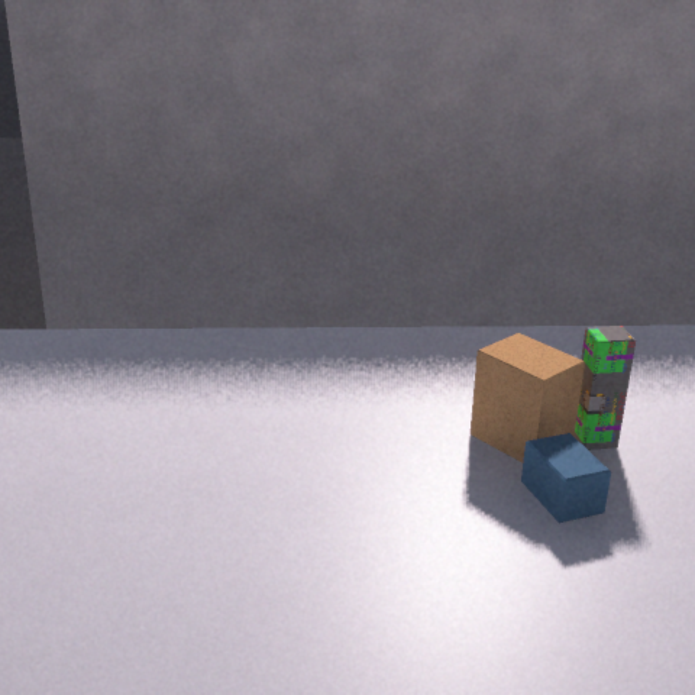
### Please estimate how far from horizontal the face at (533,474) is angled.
about 90 degrees

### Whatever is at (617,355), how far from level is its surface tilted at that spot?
about 90 degrees

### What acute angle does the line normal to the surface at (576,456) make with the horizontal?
about 90 degrees

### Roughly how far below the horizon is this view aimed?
about 27 degrees

